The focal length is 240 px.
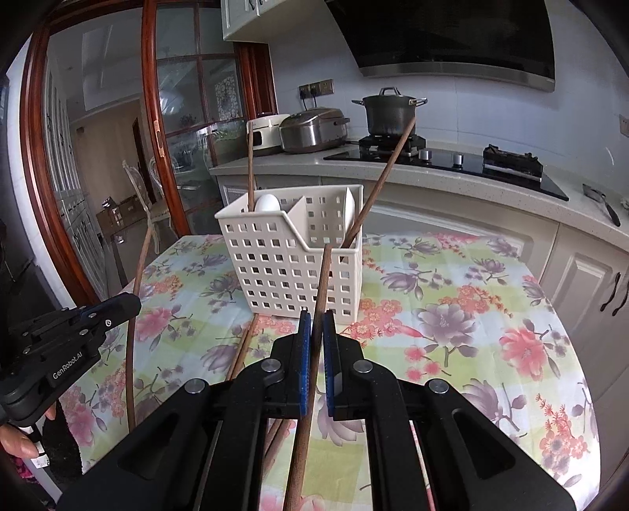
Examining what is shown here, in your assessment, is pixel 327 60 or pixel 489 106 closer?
pixel 489 106

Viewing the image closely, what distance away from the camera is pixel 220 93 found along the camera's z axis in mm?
1223

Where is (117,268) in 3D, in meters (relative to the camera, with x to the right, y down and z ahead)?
(-2.349, 0.098, 2.166)

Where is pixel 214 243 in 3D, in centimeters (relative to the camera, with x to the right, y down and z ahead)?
(-24.1, -4.0, 53.8)

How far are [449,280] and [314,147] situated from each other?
901 mm

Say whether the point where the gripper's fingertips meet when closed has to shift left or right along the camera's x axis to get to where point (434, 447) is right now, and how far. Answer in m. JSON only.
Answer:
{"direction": "right", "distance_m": 0.033}

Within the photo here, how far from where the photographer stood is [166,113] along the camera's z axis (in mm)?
1002

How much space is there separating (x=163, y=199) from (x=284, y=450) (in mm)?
2979

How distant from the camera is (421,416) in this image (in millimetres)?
62

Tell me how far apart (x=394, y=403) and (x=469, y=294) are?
0.308m

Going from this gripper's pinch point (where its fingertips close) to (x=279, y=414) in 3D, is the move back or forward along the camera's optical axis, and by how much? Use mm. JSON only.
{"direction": "back", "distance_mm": 65}

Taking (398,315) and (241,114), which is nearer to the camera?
(398,315)

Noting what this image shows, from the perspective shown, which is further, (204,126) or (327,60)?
(204,126)

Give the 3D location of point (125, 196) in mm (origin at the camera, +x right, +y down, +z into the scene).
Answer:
(-4480, -1497, 4266)

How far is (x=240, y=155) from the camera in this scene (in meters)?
1.523

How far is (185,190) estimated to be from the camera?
1286 millimetres

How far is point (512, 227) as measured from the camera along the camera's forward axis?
0.449m

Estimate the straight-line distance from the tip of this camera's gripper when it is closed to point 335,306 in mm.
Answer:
144

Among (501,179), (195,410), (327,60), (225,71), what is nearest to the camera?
(195,410)

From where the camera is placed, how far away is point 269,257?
25.3 cm

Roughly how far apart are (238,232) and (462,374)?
28.0 cm

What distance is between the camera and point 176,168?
1.190 m

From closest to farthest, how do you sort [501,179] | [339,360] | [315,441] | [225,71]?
[339,360]
[315,441]
[501,179]
[225,71]

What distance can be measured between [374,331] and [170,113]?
1.503 metres

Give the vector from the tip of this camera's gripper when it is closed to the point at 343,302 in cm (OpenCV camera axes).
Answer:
(2.9, 1.0, 13.7)

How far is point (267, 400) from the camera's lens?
6.7 centimetres

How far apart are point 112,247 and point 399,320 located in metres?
4.139
